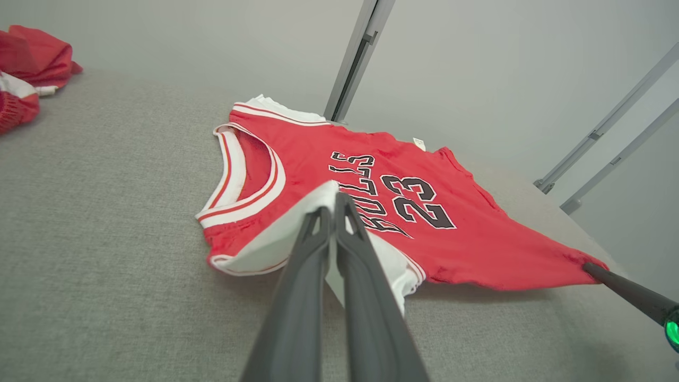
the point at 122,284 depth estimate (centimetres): 17.1
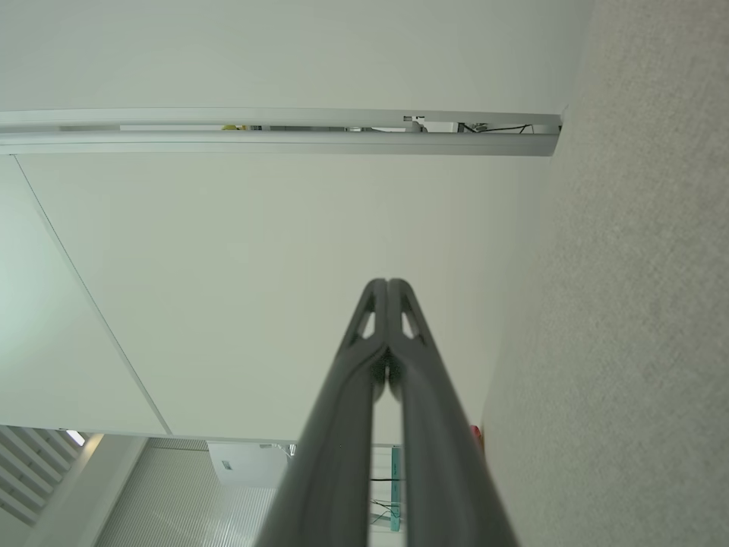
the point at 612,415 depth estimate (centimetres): 21.6
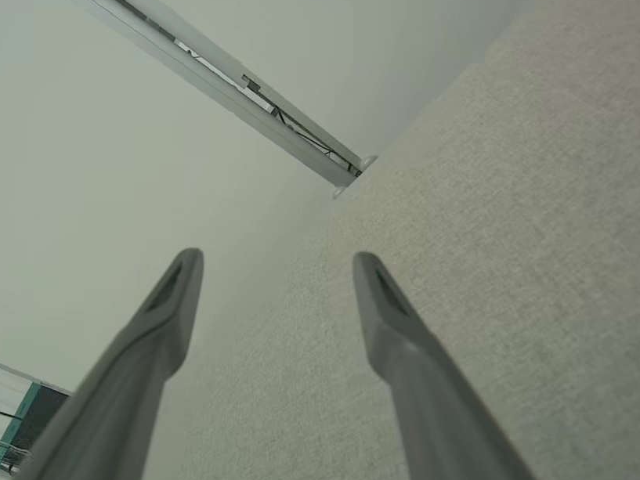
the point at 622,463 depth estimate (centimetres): 12.8
